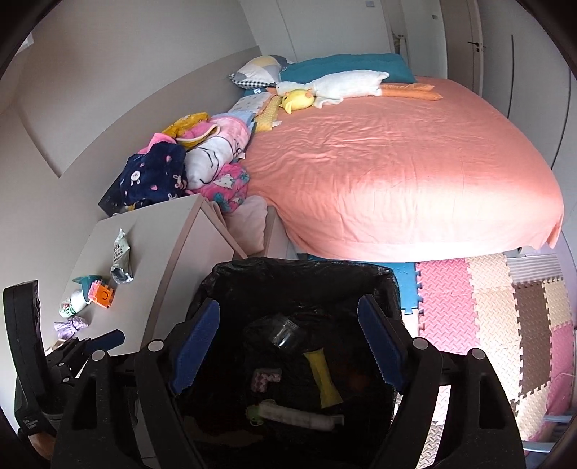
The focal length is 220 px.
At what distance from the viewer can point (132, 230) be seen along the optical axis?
1.331 feet

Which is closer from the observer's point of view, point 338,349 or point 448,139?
point 338,349

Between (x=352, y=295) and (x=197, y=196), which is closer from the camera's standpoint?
(x=352, y=295)

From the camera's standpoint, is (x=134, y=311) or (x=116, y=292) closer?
(x=134, y=311)

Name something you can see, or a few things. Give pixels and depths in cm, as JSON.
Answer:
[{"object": "black-lined bin", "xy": [299, 274], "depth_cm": 34.8}, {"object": "bedside table", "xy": [151, 231], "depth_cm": 37.5}, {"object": "bed", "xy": [396, 162], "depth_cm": 71.5}]

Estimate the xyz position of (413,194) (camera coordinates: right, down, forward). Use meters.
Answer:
(0.427, -0.165, 0.660)

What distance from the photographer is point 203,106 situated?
1076 mm

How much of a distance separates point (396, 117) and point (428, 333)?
1.020 meters

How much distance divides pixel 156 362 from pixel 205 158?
2.548 ft

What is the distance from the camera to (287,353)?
1.439 feet

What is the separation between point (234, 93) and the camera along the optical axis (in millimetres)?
1400

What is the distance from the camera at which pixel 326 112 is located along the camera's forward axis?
1077 millimetres

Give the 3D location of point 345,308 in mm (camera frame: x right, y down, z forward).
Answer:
(102, 118, 376)

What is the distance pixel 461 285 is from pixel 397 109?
96.1 cm

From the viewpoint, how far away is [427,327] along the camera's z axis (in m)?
0.751

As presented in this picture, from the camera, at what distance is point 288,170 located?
822 millimetres

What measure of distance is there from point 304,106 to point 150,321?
1.331 m

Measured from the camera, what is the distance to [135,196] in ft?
1.847
